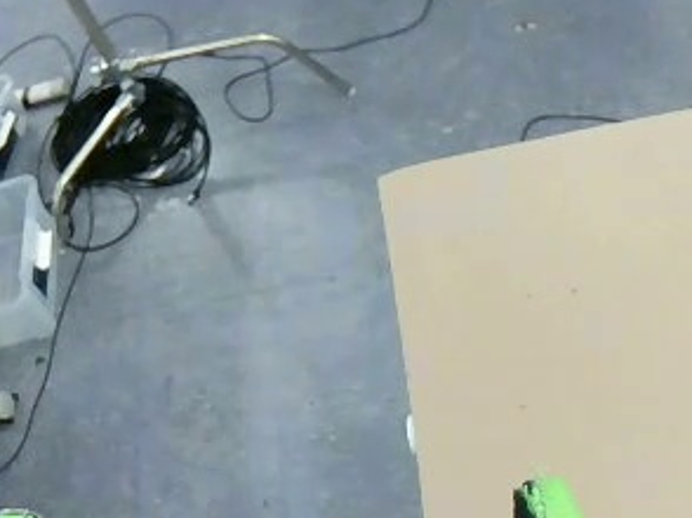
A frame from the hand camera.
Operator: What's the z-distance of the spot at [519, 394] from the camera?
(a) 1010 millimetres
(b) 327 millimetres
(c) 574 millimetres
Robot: (c) 574 millimetres
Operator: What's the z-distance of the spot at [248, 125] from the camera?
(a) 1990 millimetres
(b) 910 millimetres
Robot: (a) 1990 millimetres
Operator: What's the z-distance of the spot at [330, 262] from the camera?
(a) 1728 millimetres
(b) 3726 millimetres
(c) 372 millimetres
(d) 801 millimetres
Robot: (a) 1728 millimetres
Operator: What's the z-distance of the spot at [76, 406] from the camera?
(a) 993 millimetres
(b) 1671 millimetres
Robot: (b) 1671 millimetres
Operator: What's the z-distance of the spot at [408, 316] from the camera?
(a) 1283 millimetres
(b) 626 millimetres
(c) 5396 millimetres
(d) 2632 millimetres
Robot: (b) 626 millimetres
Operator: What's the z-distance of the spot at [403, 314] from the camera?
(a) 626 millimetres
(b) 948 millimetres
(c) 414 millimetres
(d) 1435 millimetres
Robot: (a) 626 millimetres
